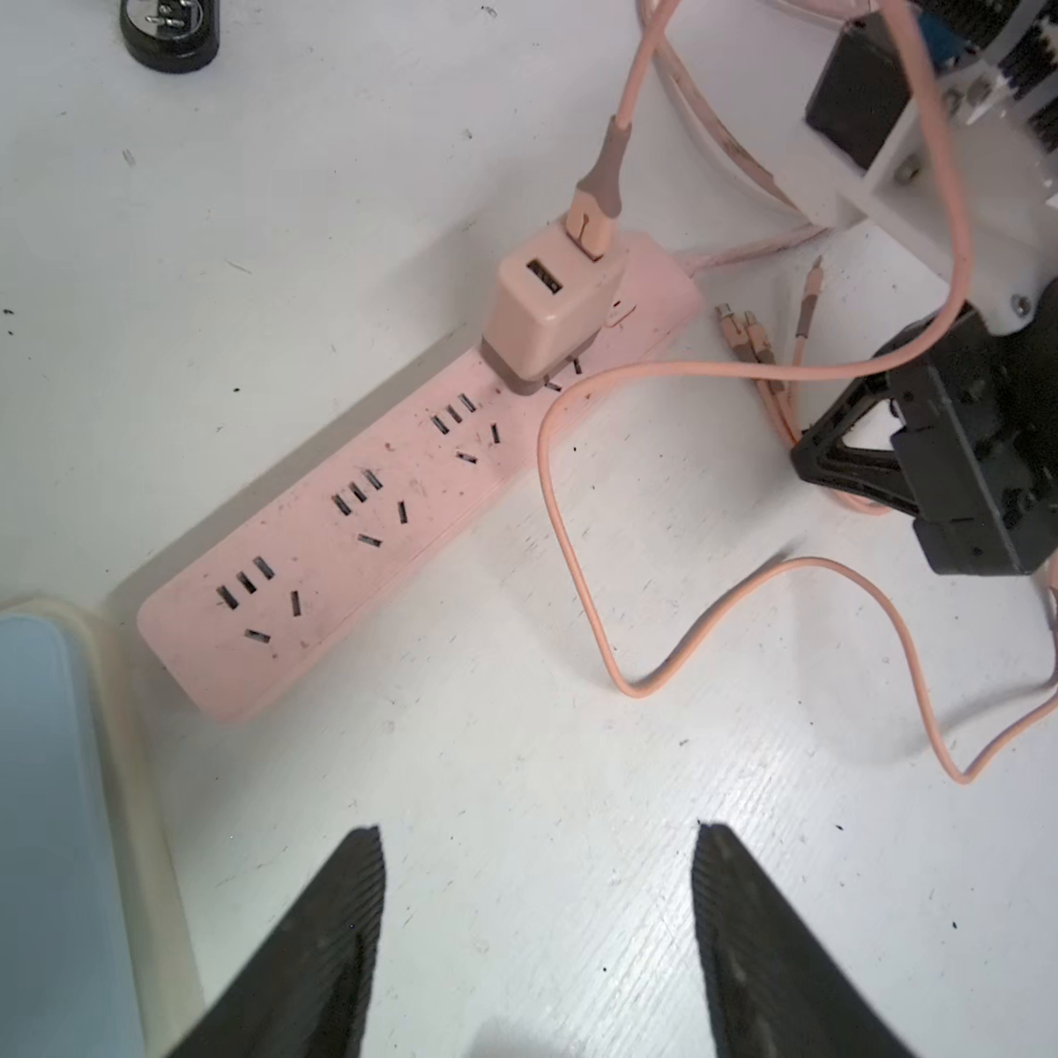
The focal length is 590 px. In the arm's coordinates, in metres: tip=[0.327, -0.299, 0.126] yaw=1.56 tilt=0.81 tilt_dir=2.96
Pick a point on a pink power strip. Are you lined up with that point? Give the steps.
Pink power strip: at (268, 600)
Going straight down, the gripper lands at: (483, 791)
Offset right in the picture: about -0.070 m
Offset up in the picture: about 0.054 m
Picture right, in the arm's axes = (cos(yaw), sin(yaw)) = (cos(1.56), sin(1.56)) = (0.011, 1.000)
Picture up, in the arm's axes = (-sin(yaw), cos(yaw)) = (-1.000, 0.011)
Move = offset right * picture right + offset up * picture up = -0.070 * (0.011, 1.000) + 0.054 * (-1.000, 0.011) = (-0.055, -0.069) m
Goal = tip + move = (0.327, -0.299) + (-0.055, -0.069) = (0.272, -0.368) m
Length of the move = sqrt((-0.055)^2 + (-0.069)^2) = 0.088 m
Lined up (within 0.02 m)? 0.088 >= 0.02, so no
